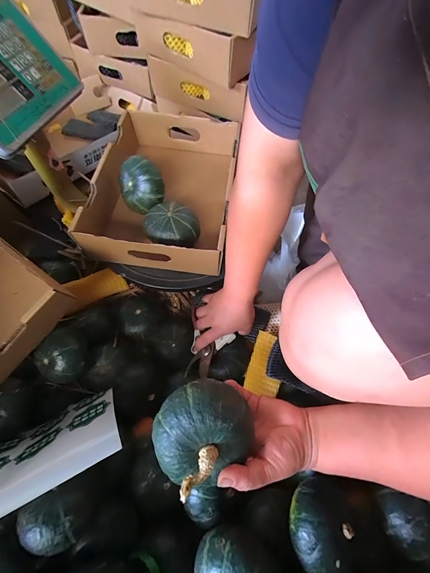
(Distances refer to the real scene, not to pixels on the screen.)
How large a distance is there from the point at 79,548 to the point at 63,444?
11.9 centimetres

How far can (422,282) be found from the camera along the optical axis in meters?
0.124

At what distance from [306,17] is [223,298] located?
1.049 ft

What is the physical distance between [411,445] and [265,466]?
133mm

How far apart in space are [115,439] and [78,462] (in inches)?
1.78

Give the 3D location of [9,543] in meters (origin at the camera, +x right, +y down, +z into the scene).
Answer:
(-0.234, 0.293, 0.295)

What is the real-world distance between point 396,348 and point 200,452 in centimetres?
19.2

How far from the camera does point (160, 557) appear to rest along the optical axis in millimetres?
333

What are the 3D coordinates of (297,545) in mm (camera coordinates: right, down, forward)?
(94, 296, 297)

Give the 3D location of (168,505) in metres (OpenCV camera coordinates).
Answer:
(-0.066, 0.312, 0.369)

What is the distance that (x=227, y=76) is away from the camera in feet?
1.739

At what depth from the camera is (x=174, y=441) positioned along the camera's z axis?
0.237 meters

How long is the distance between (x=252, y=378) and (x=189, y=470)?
24.1 centimetres

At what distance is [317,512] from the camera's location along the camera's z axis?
30.4cm

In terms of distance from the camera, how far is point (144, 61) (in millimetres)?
766

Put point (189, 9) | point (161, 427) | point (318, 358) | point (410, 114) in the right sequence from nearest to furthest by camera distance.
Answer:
point (410, 114), point (318, 358), point (161, 427), point (189, 9)

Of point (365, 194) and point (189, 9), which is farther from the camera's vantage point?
point (189, 9)

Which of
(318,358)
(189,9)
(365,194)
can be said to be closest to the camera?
(365,194)

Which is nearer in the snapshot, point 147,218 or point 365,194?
point 365,194

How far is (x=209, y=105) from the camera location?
0.621 m

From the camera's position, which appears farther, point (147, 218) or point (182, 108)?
point (182, 108)

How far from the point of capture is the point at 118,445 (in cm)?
32.6

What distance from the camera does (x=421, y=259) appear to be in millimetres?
124
